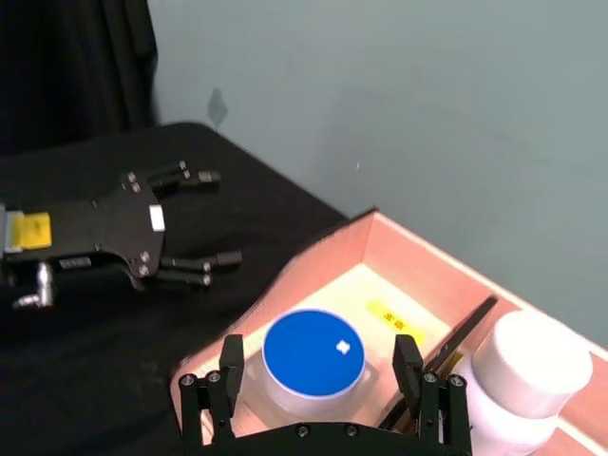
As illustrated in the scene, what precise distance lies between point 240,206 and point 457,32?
331 millimetres

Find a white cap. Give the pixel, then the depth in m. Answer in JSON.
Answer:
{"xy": [526, 367], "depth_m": 0.137}

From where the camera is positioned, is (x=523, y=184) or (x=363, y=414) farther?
(x=523, y=184)

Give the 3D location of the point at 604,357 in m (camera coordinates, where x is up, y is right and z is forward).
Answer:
(-0.073, 0.170, 0.208)

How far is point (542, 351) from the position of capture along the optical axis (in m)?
0.14

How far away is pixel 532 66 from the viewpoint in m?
0.31

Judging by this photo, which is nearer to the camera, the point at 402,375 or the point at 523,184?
the point at 402,375

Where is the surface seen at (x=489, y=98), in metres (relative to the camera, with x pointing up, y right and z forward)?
(0.120, 0.173, 0.341)

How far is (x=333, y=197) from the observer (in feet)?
1.80

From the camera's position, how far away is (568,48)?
0.29 metres

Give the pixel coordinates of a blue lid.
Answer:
[313,352]

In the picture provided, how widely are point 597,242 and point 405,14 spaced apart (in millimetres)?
277

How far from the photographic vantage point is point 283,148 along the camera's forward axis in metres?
0.59

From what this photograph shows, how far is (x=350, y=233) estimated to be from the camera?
0.942 ft

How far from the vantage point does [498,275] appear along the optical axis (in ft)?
1.31

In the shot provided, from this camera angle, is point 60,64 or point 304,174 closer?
point 304,174

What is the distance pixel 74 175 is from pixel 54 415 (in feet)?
1.23

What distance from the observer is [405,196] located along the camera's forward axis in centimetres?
45.3

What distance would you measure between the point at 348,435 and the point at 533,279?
351 millimetres
